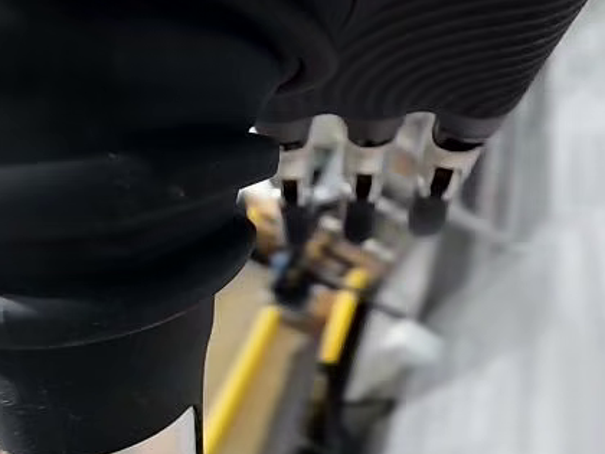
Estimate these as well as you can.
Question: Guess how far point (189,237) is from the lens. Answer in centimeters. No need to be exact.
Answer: 6 cm, roughly.

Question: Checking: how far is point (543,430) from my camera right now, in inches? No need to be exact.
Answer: Somewhere near 33 in.

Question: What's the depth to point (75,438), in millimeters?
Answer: Roughly 69 mm.

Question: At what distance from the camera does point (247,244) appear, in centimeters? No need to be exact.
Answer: Close to 7 cm.

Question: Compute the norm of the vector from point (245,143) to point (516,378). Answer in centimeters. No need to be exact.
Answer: approx 111 cm

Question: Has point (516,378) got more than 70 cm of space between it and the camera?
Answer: yes

